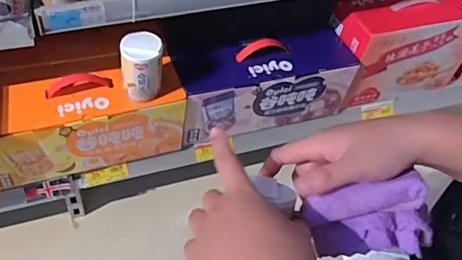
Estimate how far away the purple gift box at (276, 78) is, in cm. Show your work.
Edge pixels: (186, 99), (358, 60)
Real size ~ 33.7 cm
Size in pixels = sqrt((358 - 186)**2 + (99 - 60)**2) = 176 px
Focal length ~ 440 px
Depth = focal length * real size / size in pixels = 440 * 33.7 / 176 = 84.3 cm
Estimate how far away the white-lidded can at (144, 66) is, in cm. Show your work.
Edge pixels: (141, 31), (141, 102)
Real size ~ 11.2 cm
Size in pixels = 102 - 31 = 71 px
Depth = focal length * real size / size in pixels = 440 * 11.2 / 71 = 69.4 cm
